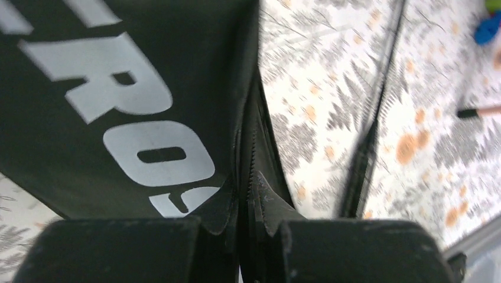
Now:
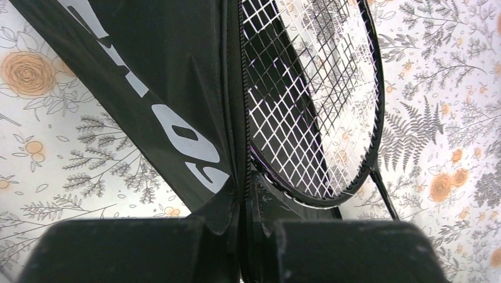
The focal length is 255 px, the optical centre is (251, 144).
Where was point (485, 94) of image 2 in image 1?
[444, 53]
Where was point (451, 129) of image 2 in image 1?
[415, 88]
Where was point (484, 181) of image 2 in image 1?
[442, 142]
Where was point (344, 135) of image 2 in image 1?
[311, 88]
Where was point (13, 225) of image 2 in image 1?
out of view
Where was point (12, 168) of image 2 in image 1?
out of view
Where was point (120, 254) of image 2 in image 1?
on the gripper
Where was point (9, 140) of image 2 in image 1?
out of view
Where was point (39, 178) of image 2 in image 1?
out of view
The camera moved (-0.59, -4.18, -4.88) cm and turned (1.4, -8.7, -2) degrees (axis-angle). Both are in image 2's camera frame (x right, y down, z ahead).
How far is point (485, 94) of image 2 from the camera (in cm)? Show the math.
In image 1: (444, 53)
Lens distortion: small
With the camera's turn undone = (444, 53) rotated by (-1.4, 8.7, 2) degrees = (515, 56)
Disparity in y = 56 - 94 = -38 px
Pixels from centre = 56 - 144 = -88 px
Depth = (focal length * move down - pixels from centre * move ahead) / disparity = (255 * (-4.18) - (-88) * (-4.88)) / (-38) = (-1065.9 - 429.44) / (-38) = -1495.34 / (-38) = 39.4 cm
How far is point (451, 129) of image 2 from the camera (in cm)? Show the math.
In image 1: (415, 88)
Lens distortion: small
With the camera's turn undone = (415, 88) rotated by (-1.4, 8.7, 2) degrees = (477, 95)
Disparity in y = 95 - 129 = -34 px
Pixels from centre = 95 - 144 = -49 px
Depth = (focal length * move down - pixels from centre * move ahead) / disparity = (255 * (-4.18) - (-49) * (-4.88)) / (-34) = (-1065.9 - 239.12) / (-34) = -1305.02 / (-34) = 38.4 cm
